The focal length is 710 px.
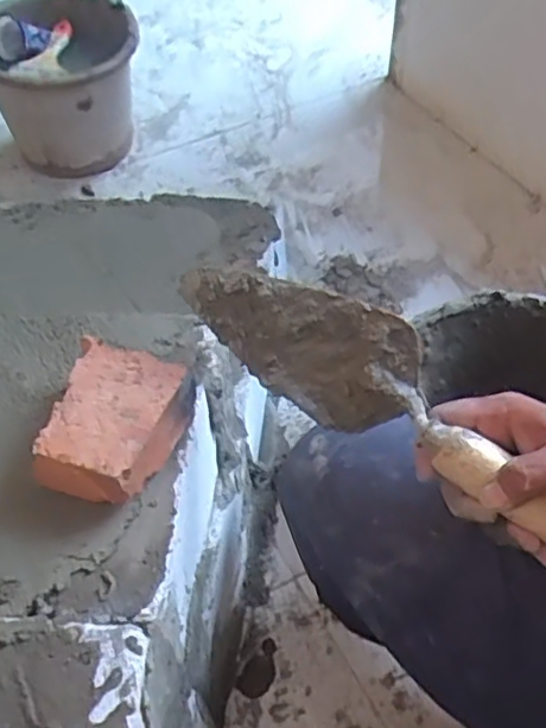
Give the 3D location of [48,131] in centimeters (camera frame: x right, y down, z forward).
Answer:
(-34.1, -35.0, 110.9)

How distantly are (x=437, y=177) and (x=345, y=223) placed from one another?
0.196m

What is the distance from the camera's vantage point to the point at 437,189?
3.879 ft

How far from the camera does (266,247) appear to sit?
0.861m

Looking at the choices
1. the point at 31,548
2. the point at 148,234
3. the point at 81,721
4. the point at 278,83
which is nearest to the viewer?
the point at 81,721

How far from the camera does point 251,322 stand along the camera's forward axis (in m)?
0.467

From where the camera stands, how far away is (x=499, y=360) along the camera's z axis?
82.1 centimetres

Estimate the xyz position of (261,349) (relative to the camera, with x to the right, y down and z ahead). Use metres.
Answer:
(-0.008, -0.009, 0.473)

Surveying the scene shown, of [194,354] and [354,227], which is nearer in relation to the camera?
[194,354]

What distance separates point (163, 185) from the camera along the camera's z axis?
1199 millimetres

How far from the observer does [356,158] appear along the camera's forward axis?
1.236 metres

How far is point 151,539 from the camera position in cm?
44.3

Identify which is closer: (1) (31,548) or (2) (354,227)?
(1) (31,548)

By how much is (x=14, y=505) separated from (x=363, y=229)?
2.568 feet

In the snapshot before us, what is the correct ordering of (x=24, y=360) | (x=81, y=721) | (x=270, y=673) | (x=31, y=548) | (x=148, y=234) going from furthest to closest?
1. (x=148, y=234)
2. (x=270, y=673)
3. (x=24, y=360)
4. (x=31, y=548)
5. (x=81, y=721)

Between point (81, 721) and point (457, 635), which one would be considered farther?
point (457, 635)

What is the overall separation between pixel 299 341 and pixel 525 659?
24.8 centimetres

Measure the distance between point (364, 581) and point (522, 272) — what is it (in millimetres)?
678

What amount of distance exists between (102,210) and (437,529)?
60.3cm

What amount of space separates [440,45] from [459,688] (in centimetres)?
116.8

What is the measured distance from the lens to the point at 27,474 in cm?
46.9

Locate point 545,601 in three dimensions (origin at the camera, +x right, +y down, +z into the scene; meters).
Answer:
(0.169, 0.147, 0.427)

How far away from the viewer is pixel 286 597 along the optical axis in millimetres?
735
